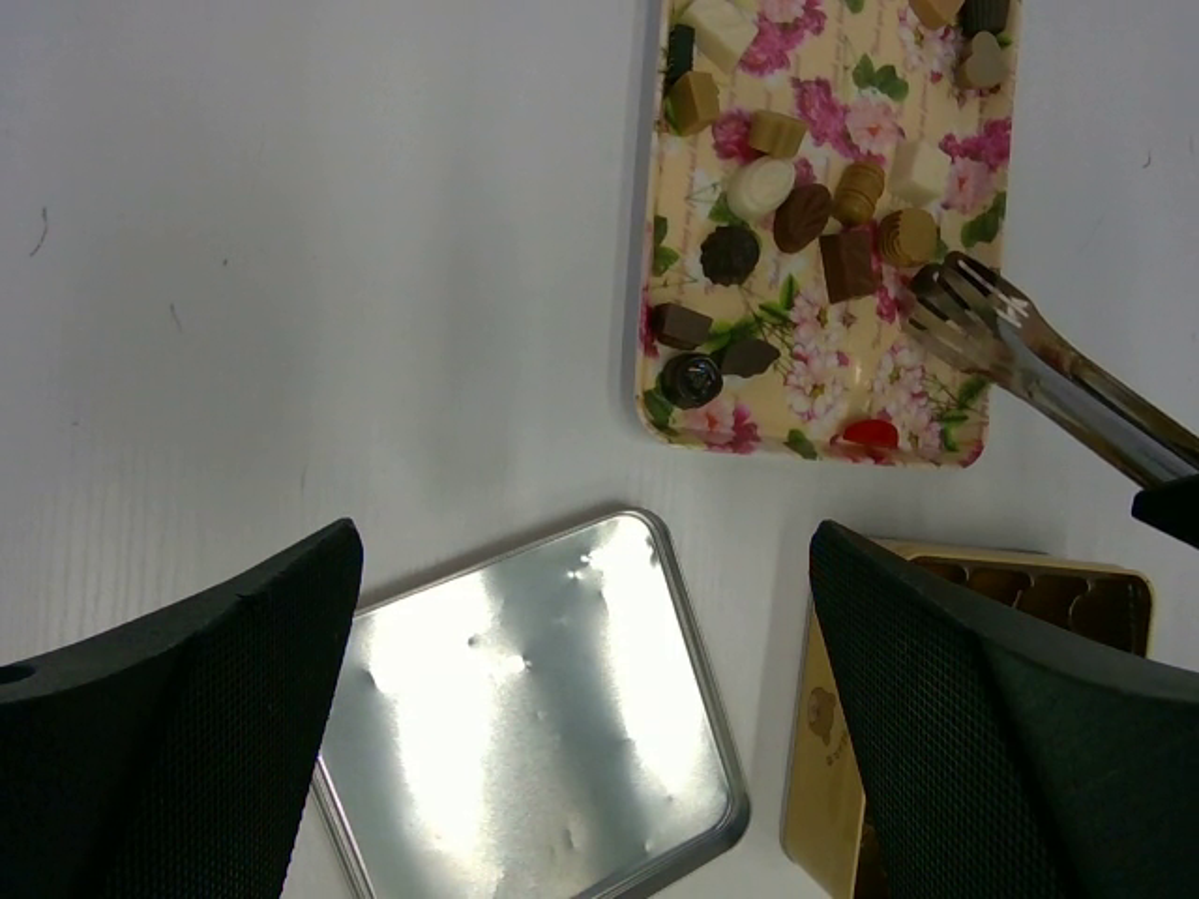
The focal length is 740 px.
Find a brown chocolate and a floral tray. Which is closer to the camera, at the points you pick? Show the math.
Brown chocolate: pixel (680, 328), depth ≈ 33.8 cm
Floral tray: pixel (855, 66), depth ≈ 38.6 cm
Depths: 33.8 < 38.6
Closer to the camera: brown chocolate
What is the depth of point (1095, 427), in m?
0.33
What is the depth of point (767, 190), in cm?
35.8
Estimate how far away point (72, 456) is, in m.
0.28
